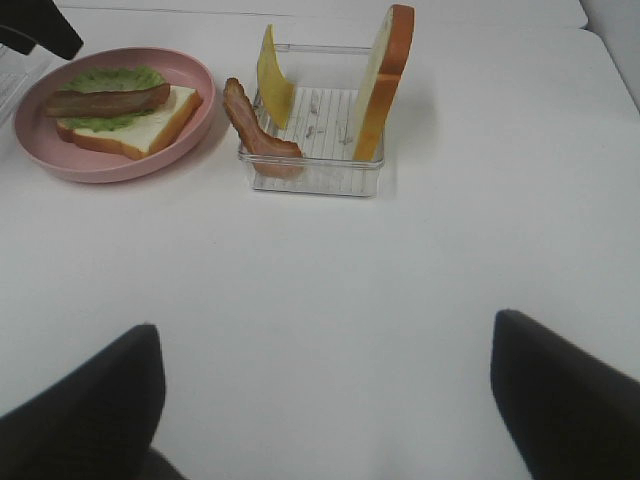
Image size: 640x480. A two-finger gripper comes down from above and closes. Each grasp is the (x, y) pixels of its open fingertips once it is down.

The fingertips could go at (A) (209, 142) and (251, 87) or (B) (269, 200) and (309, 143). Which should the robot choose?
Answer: B

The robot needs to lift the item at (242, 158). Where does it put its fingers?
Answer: [[264, 195], [302, 143]]

